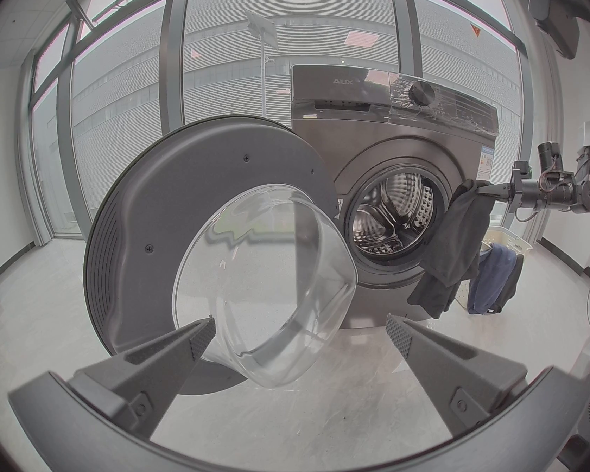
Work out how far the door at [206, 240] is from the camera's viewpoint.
169mm or so.
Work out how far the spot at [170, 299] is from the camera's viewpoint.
157mm or so.
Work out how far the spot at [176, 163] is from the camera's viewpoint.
129mm or so.
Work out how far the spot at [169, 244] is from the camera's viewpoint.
144mm or so.
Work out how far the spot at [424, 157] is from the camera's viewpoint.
367mm or so.
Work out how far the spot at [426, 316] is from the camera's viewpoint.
634mm or so.
